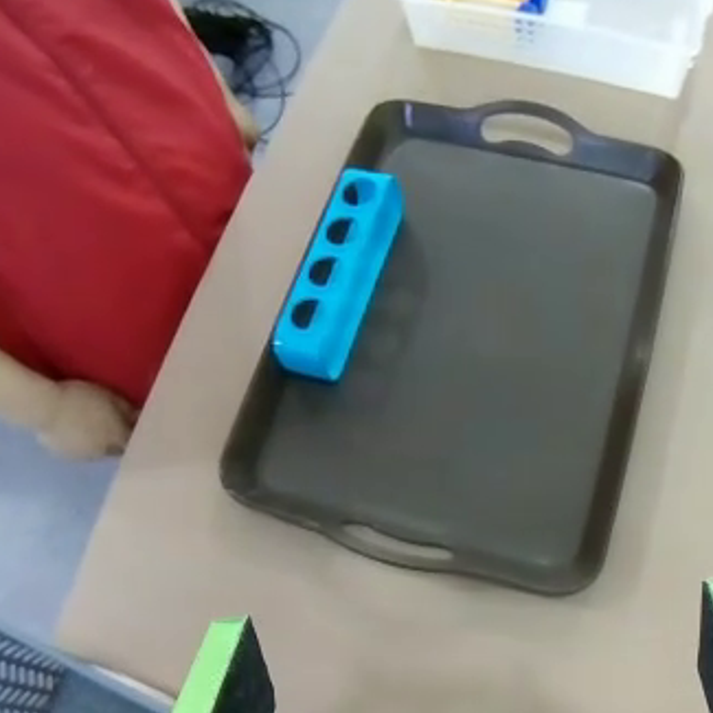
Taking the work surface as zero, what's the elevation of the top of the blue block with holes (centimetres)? 6.4 centimeters
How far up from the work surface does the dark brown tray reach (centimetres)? 1.9 centimeters
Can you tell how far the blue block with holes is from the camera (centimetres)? 58.0 centimeters
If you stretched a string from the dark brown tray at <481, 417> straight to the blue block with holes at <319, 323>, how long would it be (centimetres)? 14.0 centimeters
